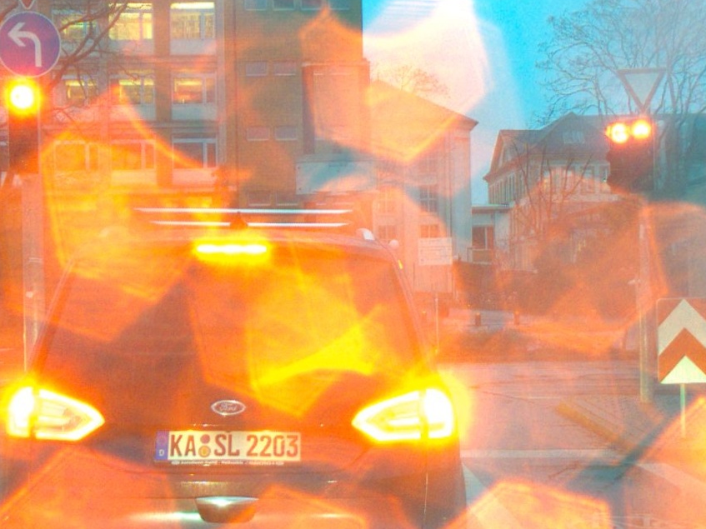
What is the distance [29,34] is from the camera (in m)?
12.5

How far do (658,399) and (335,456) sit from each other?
834 cm

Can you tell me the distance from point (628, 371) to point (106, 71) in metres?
5.60

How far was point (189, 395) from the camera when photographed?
4707mm

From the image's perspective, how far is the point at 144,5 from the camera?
1264 cm

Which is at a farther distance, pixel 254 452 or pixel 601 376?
pixel 601 376

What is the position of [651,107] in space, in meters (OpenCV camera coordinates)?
(3.44, -1.72, 15.59)

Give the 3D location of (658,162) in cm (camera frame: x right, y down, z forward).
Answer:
(283, -91, 1256)

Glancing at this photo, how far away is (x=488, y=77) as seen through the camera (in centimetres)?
1583

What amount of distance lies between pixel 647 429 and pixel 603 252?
1.62 m

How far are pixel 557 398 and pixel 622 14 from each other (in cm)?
344

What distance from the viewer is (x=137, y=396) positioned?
467 centimetres

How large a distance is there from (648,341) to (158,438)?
861cm

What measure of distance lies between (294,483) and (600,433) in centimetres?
833

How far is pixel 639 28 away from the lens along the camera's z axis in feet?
41.1

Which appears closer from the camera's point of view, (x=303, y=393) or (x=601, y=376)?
(x=303, y=393)

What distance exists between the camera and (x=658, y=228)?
12.6 m

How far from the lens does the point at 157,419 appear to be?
4.66 meters

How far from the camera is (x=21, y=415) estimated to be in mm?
4601

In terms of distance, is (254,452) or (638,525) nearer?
(254,452)

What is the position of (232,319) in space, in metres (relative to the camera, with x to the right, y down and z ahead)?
(-0.43, 0.19, 4.74)
